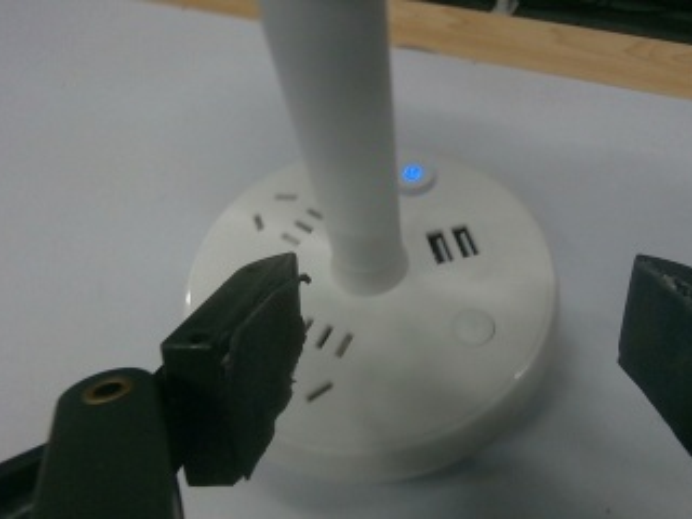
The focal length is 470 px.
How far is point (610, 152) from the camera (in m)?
0.222
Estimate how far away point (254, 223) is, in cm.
15.8
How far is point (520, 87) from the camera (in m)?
0.253
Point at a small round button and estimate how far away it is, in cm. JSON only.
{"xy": [474, 323], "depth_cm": 13.4}
